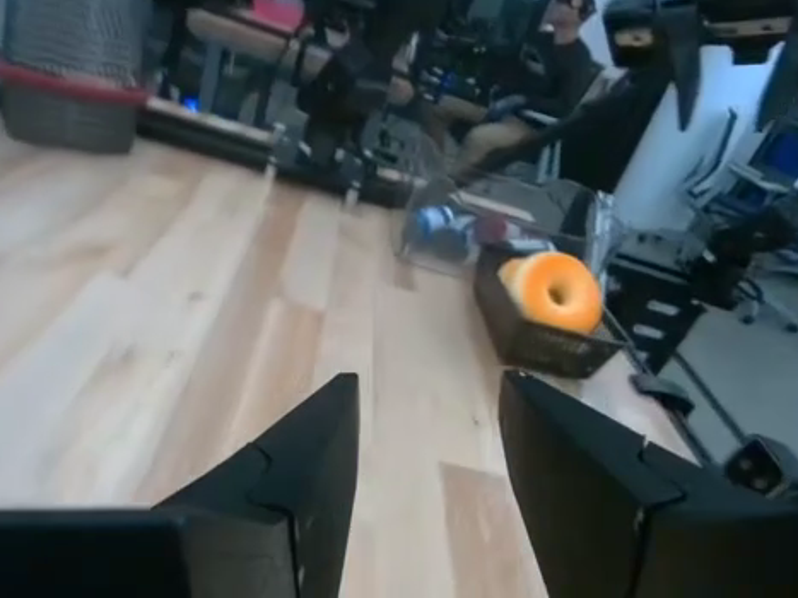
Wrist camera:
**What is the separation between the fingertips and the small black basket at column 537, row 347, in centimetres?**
The gap is 38.3cm.

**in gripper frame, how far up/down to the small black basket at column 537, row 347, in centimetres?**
It's 14.7cm down.

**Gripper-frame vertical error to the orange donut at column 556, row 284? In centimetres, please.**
Shift 9.8cm down.

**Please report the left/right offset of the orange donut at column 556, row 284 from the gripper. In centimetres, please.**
Maybe 13.5cm to the right.

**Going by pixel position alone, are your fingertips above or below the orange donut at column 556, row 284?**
The fingertips appear below the orange donut at column 556, row 284 in the photo.

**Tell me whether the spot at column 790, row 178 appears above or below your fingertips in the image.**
The spot at column 790, row 178 appears above the fingertips in the image.

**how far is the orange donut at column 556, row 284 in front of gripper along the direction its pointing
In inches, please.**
14.0in more.

